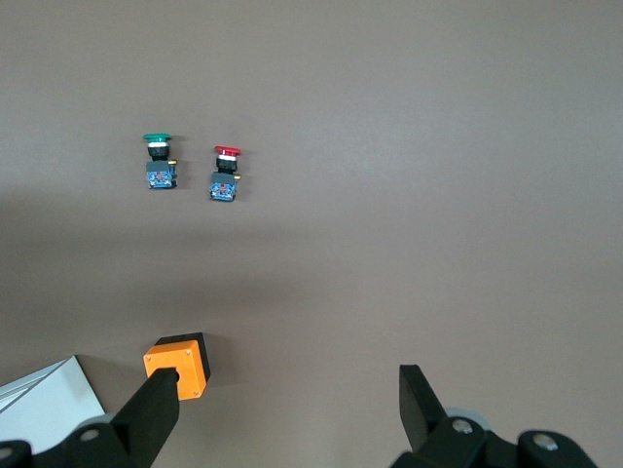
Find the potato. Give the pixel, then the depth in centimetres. This image doesn't seem to have a potato in it.
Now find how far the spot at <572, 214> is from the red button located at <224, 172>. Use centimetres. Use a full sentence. Going straight from the red button located at <224, 172> to the spot at <572, 214> covers 55.0 cm.
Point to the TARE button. This image doesn't seem to have a TARE button in it.
